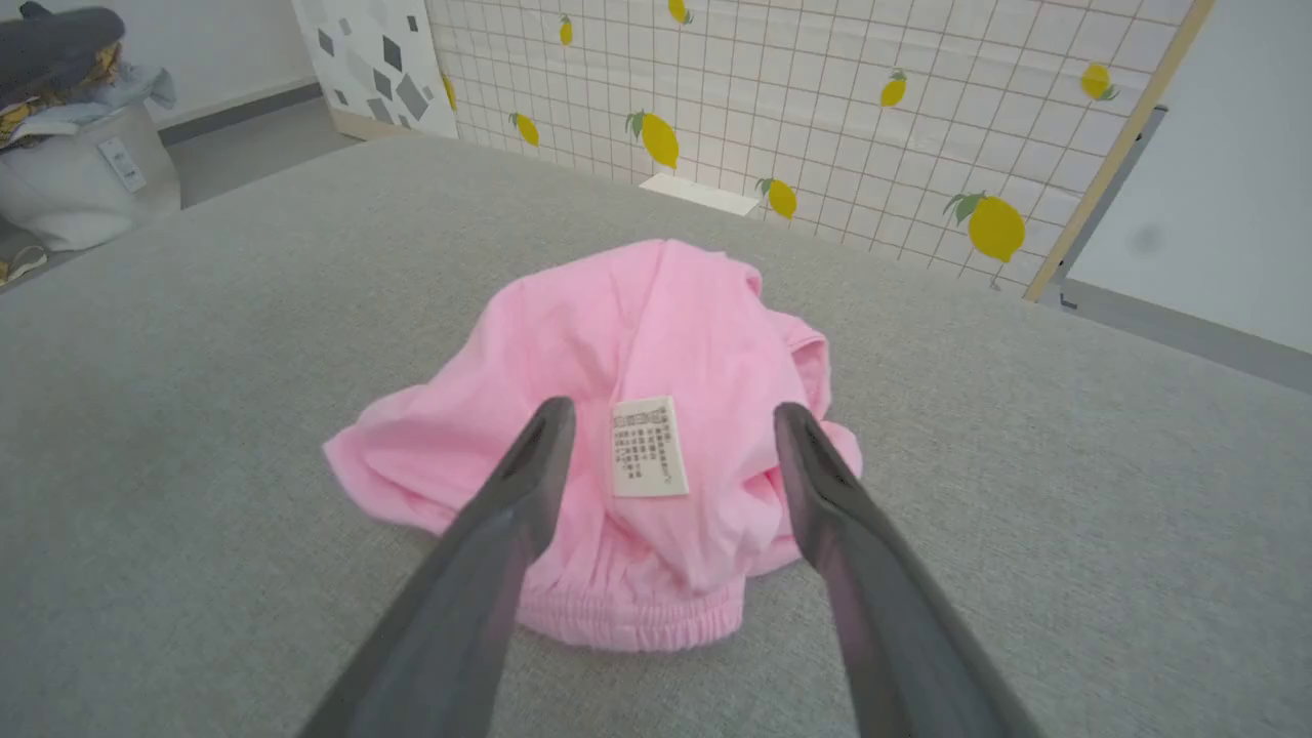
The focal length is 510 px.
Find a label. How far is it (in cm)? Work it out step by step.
Pixel: (648, 447)
Opposite edges: (646, 398), (650, 497)
Size in the image = √((650 − 646)² + (497 − 398)²) = 99 px
Actual size ≈ 2.8 cm
Distance from the camera = focal length × actual size / size in the image = 510 × 2.8 / 99 = 14.4 cm
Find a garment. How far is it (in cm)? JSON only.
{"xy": [625, 410], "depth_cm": 14.8}
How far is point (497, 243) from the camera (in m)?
0.356
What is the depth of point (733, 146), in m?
0.887
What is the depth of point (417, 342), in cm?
27.9
